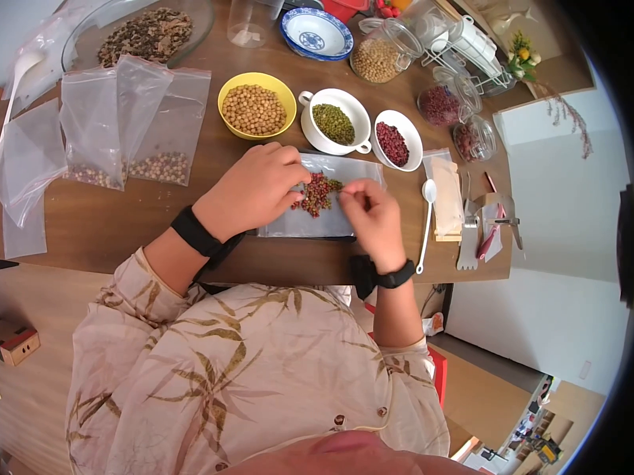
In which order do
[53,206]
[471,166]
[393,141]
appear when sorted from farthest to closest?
[471,166] → [393,141] → [53,206]

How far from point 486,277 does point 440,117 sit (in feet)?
1.606

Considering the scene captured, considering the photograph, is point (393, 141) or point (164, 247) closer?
point (164, 247)

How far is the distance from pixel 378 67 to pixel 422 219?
32.9 cm

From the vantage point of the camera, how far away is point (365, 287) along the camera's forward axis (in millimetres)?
391

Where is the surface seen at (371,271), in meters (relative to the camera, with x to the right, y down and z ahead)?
(0.085, 0.051, 0.369)

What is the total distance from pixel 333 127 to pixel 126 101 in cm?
32.9

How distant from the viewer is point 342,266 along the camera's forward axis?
1.435 ft

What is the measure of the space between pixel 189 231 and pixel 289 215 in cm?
15.9

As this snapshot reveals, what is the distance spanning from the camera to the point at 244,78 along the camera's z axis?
1.071 feet

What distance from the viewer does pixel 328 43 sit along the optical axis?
1.279ft

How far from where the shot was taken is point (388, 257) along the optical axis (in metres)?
0.341

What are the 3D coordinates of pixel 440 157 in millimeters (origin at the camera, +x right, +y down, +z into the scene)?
(297, -184, 495)

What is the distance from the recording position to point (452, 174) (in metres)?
0.522

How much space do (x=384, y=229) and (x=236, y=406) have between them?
285mm

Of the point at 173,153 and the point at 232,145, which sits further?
the point at 232,145

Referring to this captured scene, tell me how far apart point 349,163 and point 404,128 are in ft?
0.522

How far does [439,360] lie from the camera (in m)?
0.776

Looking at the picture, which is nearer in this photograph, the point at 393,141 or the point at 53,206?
the point at 53,206

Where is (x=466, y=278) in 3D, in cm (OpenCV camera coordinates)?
(43.9, 10.8, 59.9)

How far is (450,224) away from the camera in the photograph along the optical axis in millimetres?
516

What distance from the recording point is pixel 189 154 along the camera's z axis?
0.316 meters

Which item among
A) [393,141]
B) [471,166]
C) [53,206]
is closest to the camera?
[53,206]
